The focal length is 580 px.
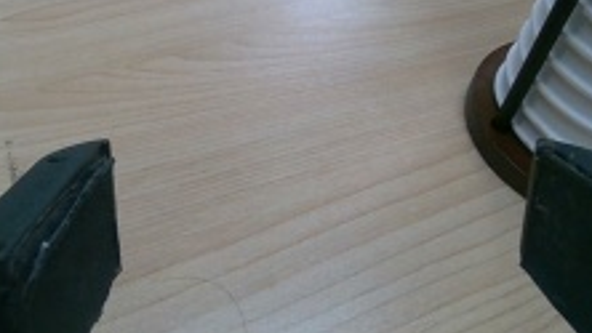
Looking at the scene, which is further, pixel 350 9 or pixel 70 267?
pixel 350 9

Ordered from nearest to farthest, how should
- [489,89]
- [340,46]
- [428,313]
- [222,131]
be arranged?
[428,313] → [222,131] → [489,89] → [340,46]

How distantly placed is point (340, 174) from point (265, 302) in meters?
0.065

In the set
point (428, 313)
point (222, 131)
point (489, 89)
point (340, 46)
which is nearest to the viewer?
point (428, 313)

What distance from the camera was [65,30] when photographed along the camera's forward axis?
27.4cm

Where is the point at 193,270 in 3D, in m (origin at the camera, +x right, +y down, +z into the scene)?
(-0.037, 0.037, 0.206)

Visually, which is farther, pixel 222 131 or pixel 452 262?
pixel 222 131

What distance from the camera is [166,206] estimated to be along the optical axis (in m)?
0.221

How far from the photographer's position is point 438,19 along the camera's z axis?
31.2 centimetres

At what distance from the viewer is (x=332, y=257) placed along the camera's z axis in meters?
0.217

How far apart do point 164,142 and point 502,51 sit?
0.169 meters

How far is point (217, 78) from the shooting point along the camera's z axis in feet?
0.873

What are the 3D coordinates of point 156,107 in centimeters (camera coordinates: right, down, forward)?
(-6.2, -2.6, 25.1)

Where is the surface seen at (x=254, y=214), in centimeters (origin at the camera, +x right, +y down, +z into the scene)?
(-1.6, 1.8, 22.4)

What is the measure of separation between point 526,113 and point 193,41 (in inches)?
6.07

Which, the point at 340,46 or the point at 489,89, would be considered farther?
the point at 340,46

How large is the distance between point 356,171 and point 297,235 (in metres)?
0.041

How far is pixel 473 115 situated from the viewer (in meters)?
0.260

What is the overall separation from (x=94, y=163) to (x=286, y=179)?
0.491 ft

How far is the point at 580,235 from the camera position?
0.298ft

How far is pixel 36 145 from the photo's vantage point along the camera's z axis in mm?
231

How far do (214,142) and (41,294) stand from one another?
17.6 cm

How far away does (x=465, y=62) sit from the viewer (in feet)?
0.962
